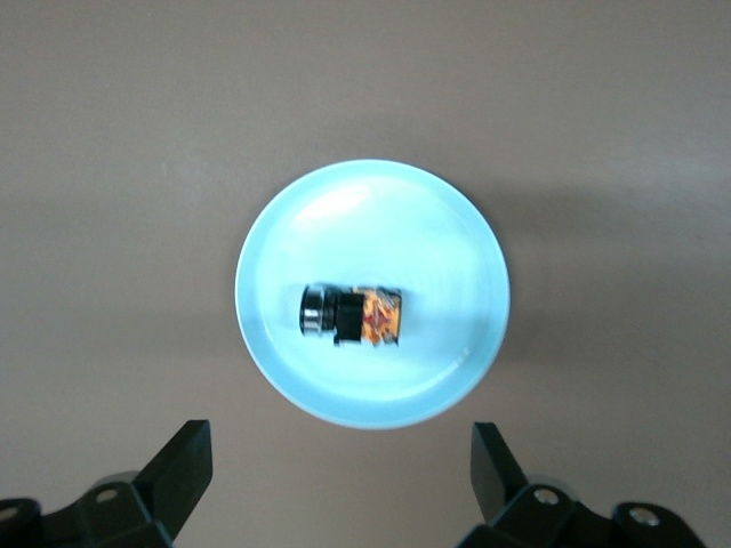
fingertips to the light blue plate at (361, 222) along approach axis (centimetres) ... 14.8
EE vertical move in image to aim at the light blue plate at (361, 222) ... up
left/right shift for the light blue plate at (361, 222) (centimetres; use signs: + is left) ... -0.5
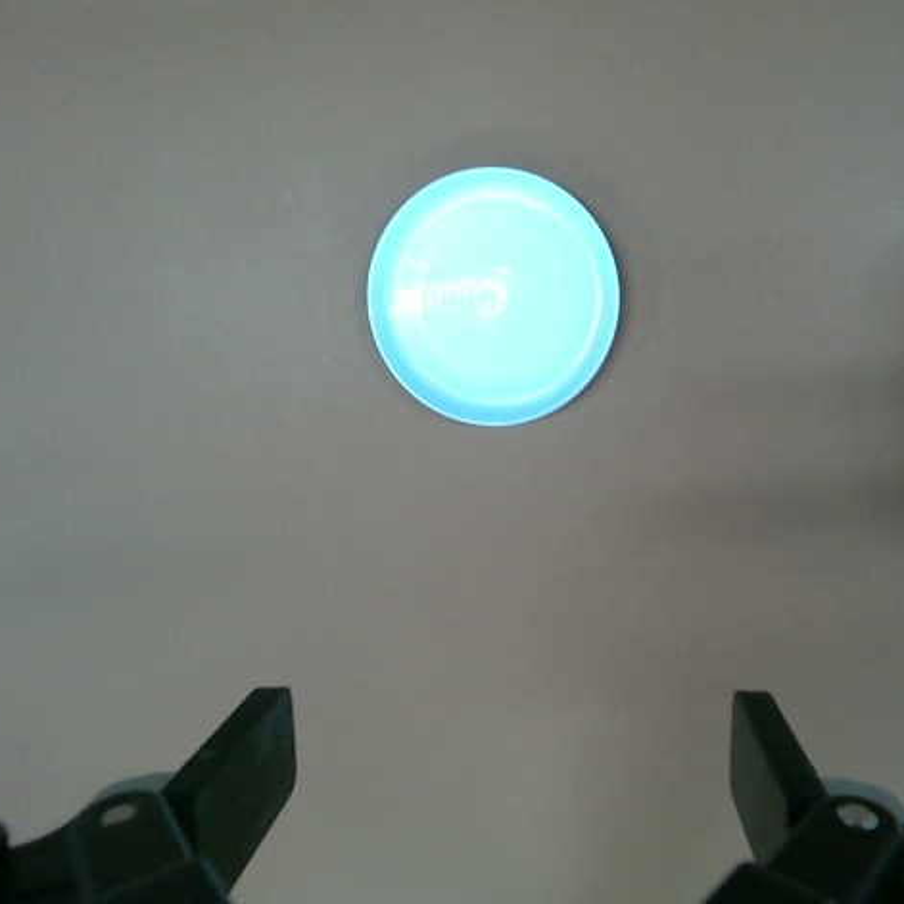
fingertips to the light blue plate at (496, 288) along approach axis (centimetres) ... 40.5
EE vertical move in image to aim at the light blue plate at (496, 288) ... up
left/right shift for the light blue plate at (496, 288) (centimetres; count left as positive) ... 3.7
